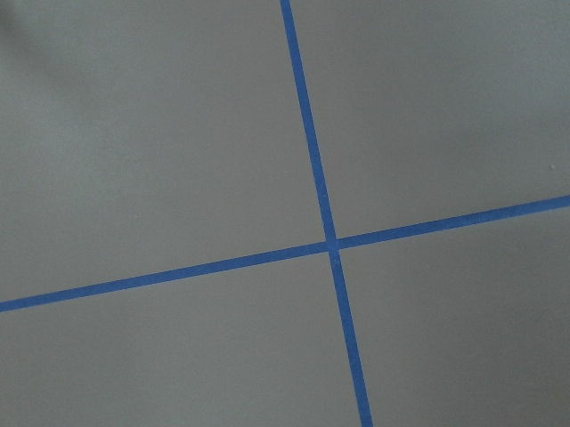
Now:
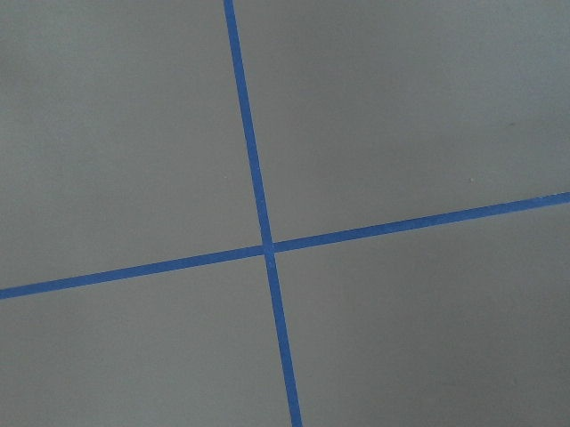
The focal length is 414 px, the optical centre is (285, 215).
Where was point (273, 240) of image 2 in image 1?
[337, 236]
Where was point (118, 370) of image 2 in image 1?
[177, 374]
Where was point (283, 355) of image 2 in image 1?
[352, 358]
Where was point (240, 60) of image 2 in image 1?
[298, 53]
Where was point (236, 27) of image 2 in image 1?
[292, 19]
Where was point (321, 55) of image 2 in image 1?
[381, 43]
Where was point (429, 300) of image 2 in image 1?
[511, 298]
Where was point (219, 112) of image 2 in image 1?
[277, 106]
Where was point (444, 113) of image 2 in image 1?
[518, 97]
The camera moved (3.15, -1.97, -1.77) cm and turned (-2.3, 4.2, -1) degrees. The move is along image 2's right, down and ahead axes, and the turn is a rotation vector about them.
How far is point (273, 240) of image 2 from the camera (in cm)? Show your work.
In image 1: (337, 236)
Lens distortion: small
With the camera's turn undone = (337, 236) rotated by (2.3, -4.2, 1) degrees = (306, 220)
Parallax in x = 306 - 273 = 33 px
Pixels from centre = 306 - 285 = 21 px
Depth = (focal length * move right - pixels from centre * move ahead) / parallax = (414 * 3.15 - 21 * (-1.77)) / 33 = (1304.1 - (-37.17)) / 33 = 1341.27 / 33 = 40.6 cm
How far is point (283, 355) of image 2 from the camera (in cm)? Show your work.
In image 1: (352, 358)
Lens distortion: small
With the camera's turn undone = (352, 358) rotated by (2.3, -4.2, 1) degrees = (318, 339)
Parallax in x = 318 - 283 = 35 px
Pixels from centre = 318 - 285 = 33 px
Depth = (focal length * move right - pixels from centre * move ahead) / parallax = (414 * 3.15 - 33 * (-1.77)) / 35 = (1304.1 - (-58.41)) / 35 = 1362.51 / 35 = 38.9 cm
